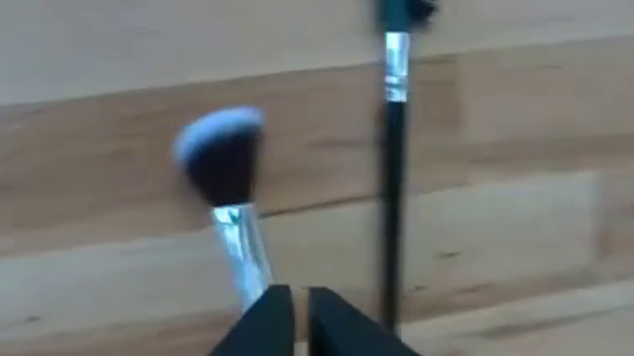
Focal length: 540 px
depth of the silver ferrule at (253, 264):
17.0cm
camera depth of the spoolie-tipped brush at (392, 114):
17.4cm
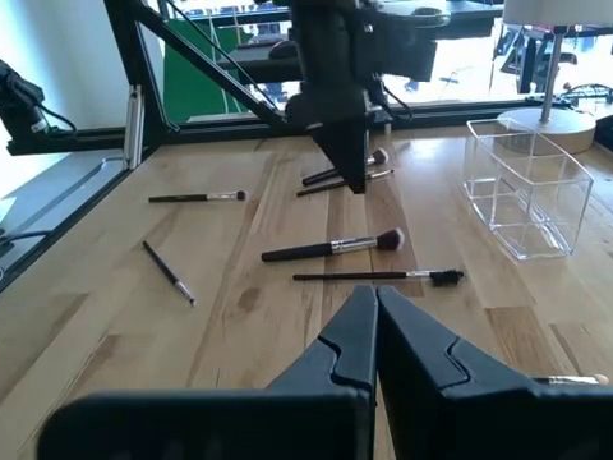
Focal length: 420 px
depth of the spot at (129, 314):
37.1cm
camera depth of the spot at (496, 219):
43.5cm
